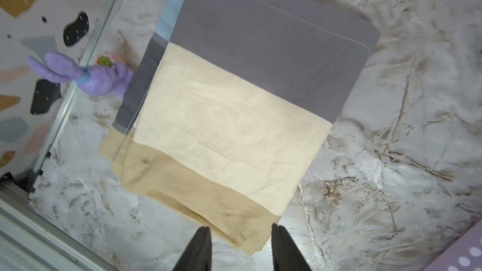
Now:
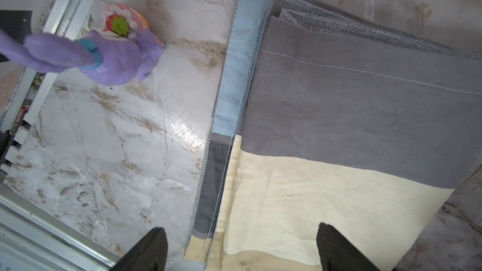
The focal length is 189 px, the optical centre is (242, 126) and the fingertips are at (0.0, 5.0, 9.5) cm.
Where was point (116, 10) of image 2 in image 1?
[102, 54]
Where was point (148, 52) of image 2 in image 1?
[122, 75]
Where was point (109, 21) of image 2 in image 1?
[98, 59]
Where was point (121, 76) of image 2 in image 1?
[102, 86]
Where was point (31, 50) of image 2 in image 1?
[48, 63]
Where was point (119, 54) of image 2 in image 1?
[100, 72]
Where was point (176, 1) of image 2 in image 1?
[141, 45]
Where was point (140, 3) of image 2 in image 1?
[120, 52]
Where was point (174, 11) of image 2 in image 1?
[140, 51]
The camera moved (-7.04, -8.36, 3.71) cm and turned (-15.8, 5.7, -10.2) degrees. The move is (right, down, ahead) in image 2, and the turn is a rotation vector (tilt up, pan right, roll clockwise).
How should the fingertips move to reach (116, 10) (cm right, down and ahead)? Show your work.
Same point in image 1: (102, 54)
Lens distortion: small
Corrected for the turn = (102, 54) rotated by (15.8, -5.7, 10.2) degrees = (63, -61)
Parallax in y = -61 − 10 = -71 px
Pixels from centre = -61 − 126 = -187 px
Depth = (focal length × move down − pixels from centre × move ahead) ÷ parallax = (189 × (-8.36) − (-187) × 3.71) ÷ (-71) = (-1580.04 − (-693.77)) ÷ (-71) = -886.27 ÷ (-71) = 12.5 cm
Right of the camera ≈ -8.4 cm
Down from the camera ≈ -7.2 cm
From the fingertips = (right, down, depth) − fingertips = (-8.4, -7.2, 12.5) − (0.0, 5.0, 9.5) = (-8.4, -12.2, 3.0) cm
If I closed now, would that point be between the fingertips? no
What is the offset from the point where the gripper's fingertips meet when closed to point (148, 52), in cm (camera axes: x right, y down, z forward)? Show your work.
Same point in image 1: (122, 75)
Lens distortion: small
Corrected for the turn = (122, 75) rotated by (15.8, -5.7, 10.2) degrees = (92, -23)
Parallax in y = -23 − 52 = -75 px
Pixels from centre = -23 − 126 = -149 px
Depth = (focal length × move down − pixels from centre × move ahead) ÷ parallax = (189 × (-8.36) − (-149) × 3.71) ÷ (-75) = (-1580.04 − (-552.79)) ÷ (-75) = -1027.25 ÷ (-75) = 13.7 cm
Right of the camera ≈ -6.9 cm
Down from the camera ≈ -5.0 cm
From the fingertips = (right, down, depth) − fingertips = (-6.9, -5.0, 13.7) − (0.0, 5.0, 9.5) = (-6.9, -10.0, 4.2) cm
If I closed now, would that point be between the fingertips? no
